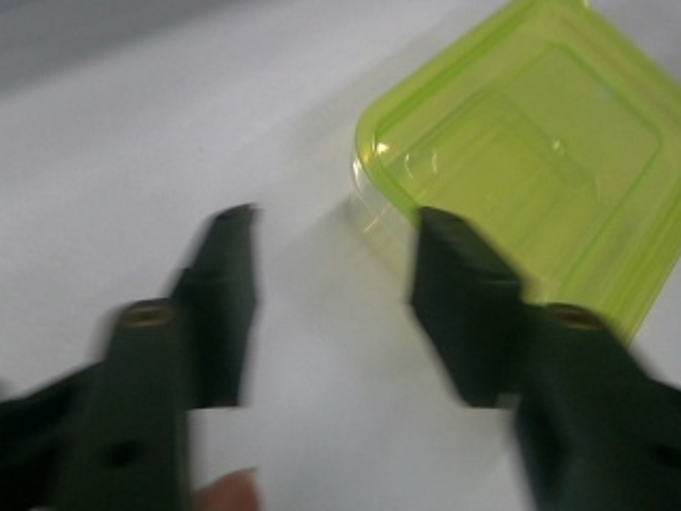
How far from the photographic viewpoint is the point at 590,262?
0.225 metres

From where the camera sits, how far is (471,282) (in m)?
0.083

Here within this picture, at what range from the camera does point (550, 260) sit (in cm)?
21.8

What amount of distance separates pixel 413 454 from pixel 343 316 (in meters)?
0.055

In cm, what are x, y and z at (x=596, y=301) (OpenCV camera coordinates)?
(11.5, 2.1, 21.7)

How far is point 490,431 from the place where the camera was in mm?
179

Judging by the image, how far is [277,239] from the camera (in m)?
0.179

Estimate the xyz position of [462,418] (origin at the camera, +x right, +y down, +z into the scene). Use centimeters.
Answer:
(4.5, 6.1, 17.7)

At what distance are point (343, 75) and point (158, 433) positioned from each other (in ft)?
0.653

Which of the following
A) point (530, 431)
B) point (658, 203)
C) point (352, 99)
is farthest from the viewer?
point (658, 203)

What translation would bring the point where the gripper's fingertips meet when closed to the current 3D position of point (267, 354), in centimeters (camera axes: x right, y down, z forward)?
(-2.2, 4.0, 5.4)

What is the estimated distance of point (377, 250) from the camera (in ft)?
0.628

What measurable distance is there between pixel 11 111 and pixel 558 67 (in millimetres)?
274

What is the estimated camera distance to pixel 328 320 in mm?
174

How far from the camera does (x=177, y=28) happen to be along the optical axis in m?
0.200

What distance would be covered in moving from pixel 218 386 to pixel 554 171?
0.213 m

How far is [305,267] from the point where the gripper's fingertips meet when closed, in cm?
7.2

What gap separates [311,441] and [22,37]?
19.3 centimetres

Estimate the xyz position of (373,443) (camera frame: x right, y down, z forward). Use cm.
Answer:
(1.1, 6.6, 16.3)

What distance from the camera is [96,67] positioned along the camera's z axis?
18.1cm

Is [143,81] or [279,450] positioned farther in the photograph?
[143,81]

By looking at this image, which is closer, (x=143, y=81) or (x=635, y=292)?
(x=143, y=81)

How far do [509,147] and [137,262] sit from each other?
0.598 feet

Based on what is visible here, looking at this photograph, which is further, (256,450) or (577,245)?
(577,245)

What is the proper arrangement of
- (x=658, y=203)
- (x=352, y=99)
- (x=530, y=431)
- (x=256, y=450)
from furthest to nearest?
(x=658, y=203), (x=352, y=99), (x=256, y=450), (x=530, y=431)

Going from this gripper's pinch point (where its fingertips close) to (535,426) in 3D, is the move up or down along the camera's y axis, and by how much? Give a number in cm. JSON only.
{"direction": "down", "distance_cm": 3.0}

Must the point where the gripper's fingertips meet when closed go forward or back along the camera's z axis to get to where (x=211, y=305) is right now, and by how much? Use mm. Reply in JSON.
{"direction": "back", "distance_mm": 27}
